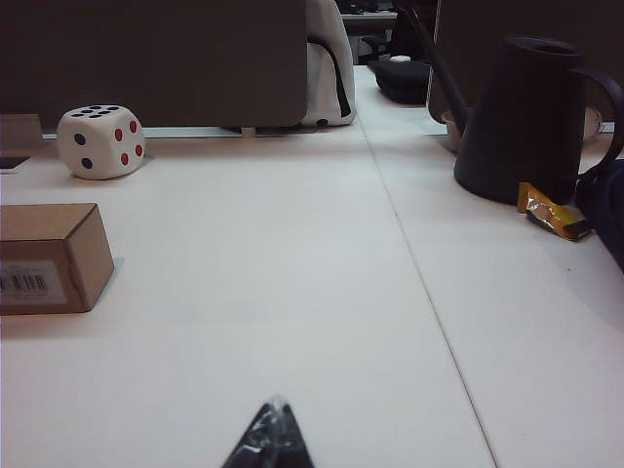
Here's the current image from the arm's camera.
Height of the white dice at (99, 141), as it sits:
8.1 centimeters.
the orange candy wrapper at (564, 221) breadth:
2.9 centimeters.
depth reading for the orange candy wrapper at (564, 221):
46.0 centimeters.
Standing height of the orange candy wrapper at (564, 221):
2.5 centimeters.
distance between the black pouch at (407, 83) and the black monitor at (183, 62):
47.8 centimeters.
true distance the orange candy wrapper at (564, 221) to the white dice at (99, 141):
54.7 centimeters.
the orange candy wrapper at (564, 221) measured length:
8.0 centimeters.
